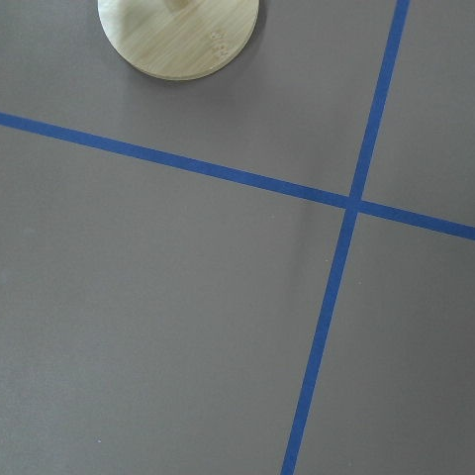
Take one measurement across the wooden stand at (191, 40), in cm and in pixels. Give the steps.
Real size ≈ 10.8 cm
Edge pixels: (109, 40), (247, 40)
Size in the image = 247 − 109 = 138 px
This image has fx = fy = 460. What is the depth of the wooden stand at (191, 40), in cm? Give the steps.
Depth = focal length × real size / size in the image = 460 × 10.8 / 138 = 36.0 cm
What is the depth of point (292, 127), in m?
0.366
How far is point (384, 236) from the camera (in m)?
0.363
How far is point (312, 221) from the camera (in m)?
0.365
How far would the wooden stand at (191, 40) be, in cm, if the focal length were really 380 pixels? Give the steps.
Depth = focal length × real size / size in the image = 380 × 10.8 / 138 = 29.7 cm
